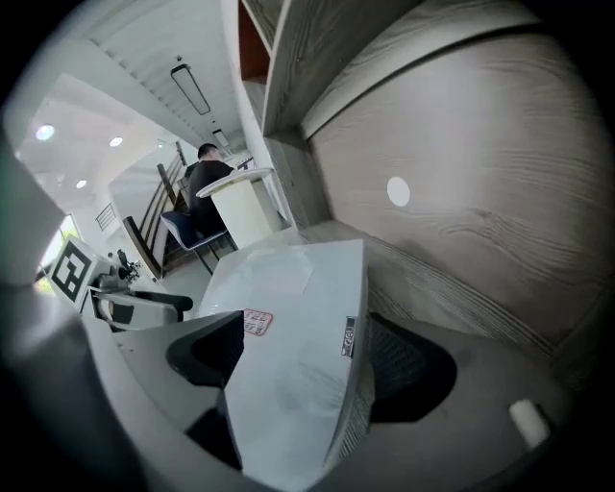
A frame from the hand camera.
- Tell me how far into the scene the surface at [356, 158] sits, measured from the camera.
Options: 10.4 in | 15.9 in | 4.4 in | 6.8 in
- 10.4 in
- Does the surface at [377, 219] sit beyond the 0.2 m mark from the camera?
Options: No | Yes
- Yes
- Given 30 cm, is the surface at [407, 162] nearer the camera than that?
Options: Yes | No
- Yes
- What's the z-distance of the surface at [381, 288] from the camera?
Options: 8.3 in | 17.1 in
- 8.3 in
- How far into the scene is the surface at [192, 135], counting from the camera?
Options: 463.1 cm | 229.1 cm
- 229.1 cm
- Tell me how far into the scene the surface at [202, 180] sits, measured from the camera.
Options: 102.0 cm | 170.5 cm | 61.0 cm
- 102.0 cm
